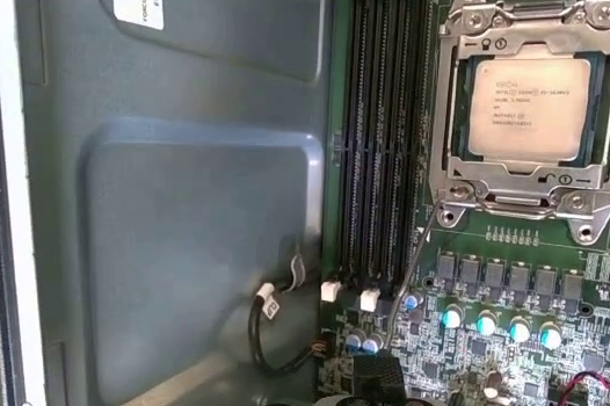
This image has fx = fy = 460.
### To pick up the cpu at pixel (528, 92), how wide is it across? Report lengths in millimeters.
My estimate is 42 millimeters.

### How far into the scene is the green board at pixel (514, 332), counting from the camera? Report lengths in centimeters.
Estimated at 19.3 centimeters.

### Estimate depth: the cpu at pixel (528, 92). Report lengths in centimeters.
It's roughly 17.7 centimeters from the lens.

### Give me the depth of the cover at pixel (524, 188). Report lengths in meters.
Around 0.185 meters.

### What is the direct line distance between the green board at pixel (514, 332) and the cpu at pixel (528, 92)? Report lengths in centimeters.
Approximately 9.8 centimeters.

